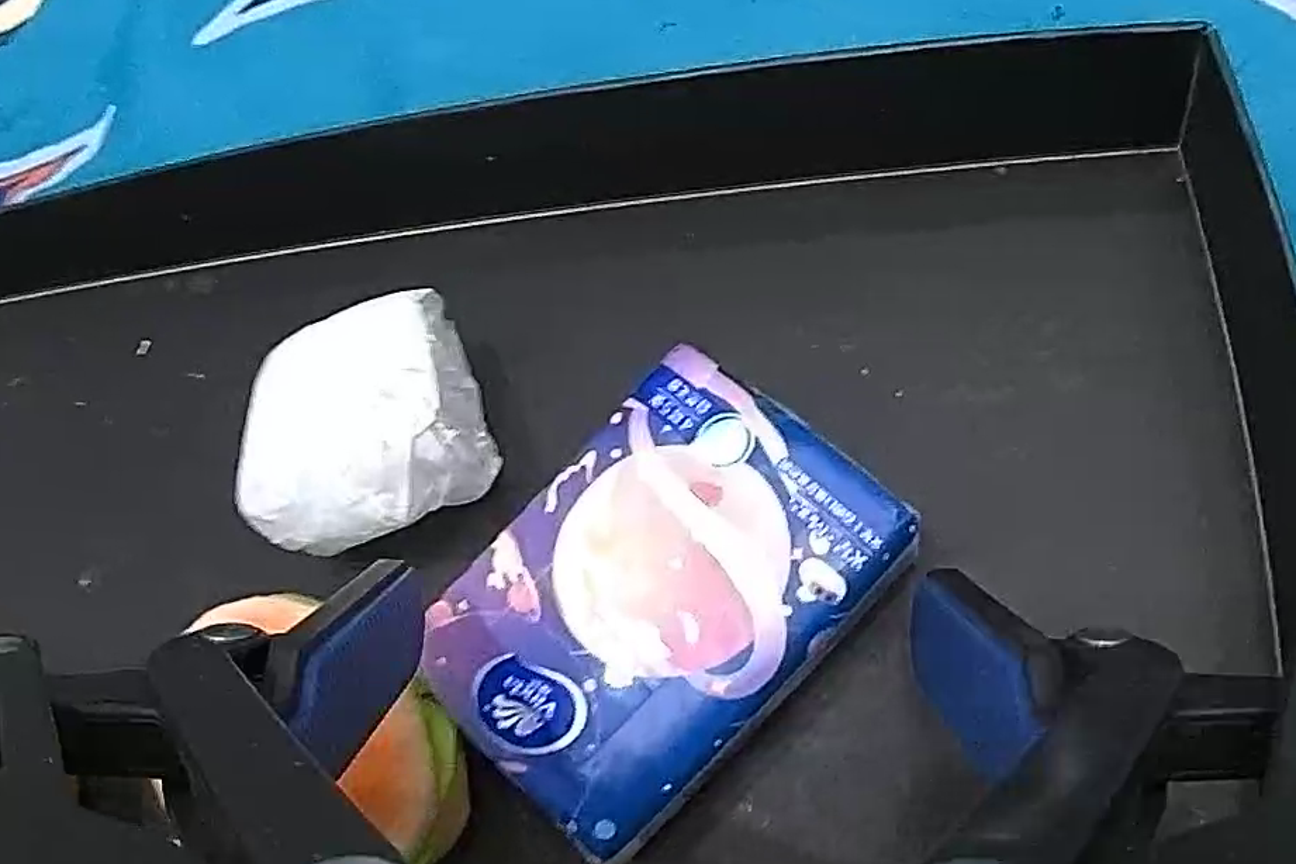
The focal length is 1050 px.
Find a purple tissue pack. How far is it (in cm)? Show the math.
Location: (695, 559)
Opposite edges: (498, 768), (813, 432)
Apparent size = √((813 - 498)² + (768 - 432)²) = 461 px
Actual size ≈ 7.1 cm
Depth = focal length × actual size / apparent size = 1050 × 7.1 / 461 = 16.2 cm
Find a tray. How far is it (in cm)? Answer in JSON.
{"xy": [1008, 268], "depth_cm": 19.1}
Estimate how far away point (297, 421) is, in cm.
18.1
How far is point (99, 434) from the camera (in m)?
0.232
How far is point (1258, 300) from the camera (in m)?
0.156
